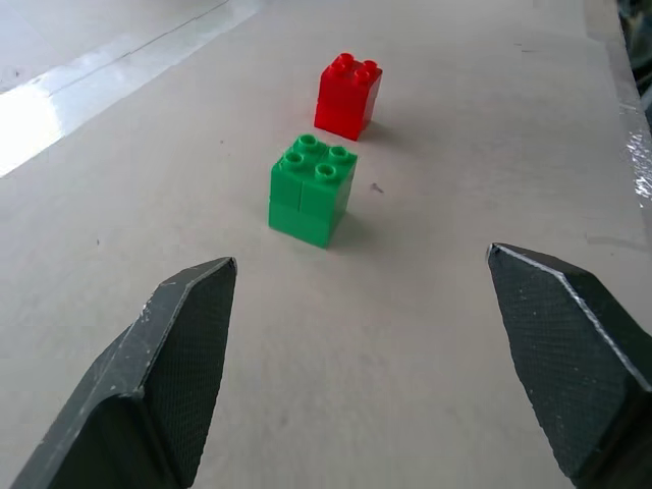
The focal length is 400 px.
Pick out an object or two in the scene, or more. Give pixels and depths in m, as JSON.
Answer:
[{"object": "green cube", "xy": [311, 189], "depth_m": 0.176}, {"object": "red cube", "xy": [348, 94], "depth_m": 0.236}]

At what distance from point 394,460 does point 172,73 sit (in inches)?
11.25

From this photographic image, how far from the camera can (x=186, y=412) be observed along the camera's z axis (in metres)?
0.069

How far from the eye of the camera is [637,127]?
31.6 centimetres

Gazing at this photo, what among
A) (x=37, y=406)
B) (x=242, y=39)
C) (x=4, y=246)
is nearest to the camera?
(x=37, y=406)

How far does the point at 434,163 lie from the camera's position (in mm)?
253

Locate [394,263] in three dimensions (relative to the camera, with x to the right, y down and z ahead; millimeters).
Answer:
(33, 9, 196)

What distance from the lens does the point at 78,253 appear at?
18.3cm

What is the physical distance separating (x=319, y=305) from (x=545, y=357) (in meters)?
0.109

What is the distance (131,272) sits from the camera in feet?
0.587

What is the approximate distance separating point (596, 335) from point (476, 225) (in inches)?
6.35

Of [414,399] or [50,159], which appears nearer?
[414,399]

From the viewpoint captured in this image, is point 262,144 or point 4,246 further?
point 262,144

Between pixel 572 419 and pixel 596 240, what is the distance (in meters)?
0.192

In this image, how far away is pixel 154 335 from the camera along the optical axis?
0.064 metres

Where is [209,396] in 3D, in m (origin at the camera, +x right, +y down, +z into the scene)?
(-0.023, 0.030, 0.079)

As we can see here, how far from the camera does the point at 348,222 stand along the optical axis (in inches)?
8.32

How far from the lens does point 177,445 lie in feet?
0.215
